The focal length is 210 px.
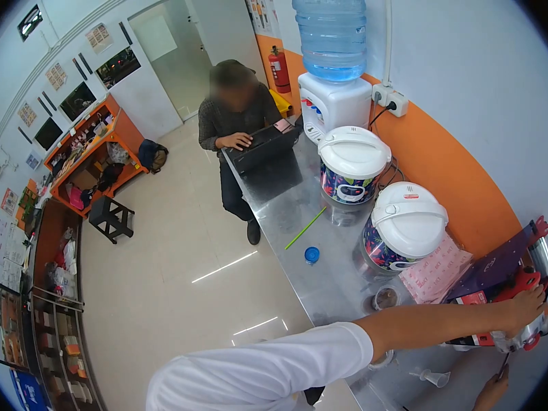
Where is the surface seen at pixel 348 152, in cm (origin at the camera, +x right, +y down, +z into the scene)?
(25.7, -18.2, 67.9)

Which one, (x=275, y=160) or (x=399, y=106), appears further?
(x=275, y=160)

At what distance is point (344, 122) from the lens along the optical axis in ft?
2.626

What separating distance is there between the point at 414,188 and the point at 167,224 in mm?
1966

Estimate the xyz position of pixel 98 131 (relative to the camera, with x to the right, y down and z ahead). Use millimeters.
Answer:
(-1954, -843, 1621)

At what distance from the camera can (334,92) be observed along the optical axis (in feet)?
2.331

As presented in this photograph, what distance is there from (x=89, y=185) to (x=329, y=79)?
3.266 m

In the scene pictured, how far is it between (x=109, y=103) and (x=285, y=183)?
232.4 cm

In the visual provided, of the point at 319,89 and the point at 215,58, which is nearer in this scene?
the point at 319,89

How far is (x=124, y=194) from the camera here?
2.275 m

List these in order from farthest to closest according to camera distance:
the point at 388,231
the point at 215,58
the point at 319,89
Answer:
the point at 215,58
the point at 319,89
the point at 388,231

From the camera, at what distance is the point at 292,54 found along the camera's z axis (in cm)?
103.6

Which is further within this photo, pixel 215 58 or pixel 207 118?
pixel 215 58

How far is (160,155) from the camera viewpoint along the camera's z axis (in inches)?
87.19

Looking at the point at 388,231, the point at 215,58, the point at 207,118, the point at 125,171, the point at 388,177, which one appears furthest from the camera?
the point at 125,171

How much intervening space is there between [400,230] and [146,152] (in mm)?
2549

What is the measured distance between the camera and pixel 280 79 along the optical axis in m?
1.332

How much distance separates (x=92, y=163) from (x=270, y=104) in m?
2.710

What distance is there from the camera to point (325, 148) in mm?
705

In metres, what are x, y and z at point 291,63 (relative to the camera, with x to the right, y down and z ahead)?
(0.117, -0.910, 1.118)

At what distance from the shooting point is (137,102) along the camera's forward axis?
1935 mm

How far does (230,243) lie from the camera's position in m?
1.708

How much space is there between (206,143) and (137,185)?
5.706ft
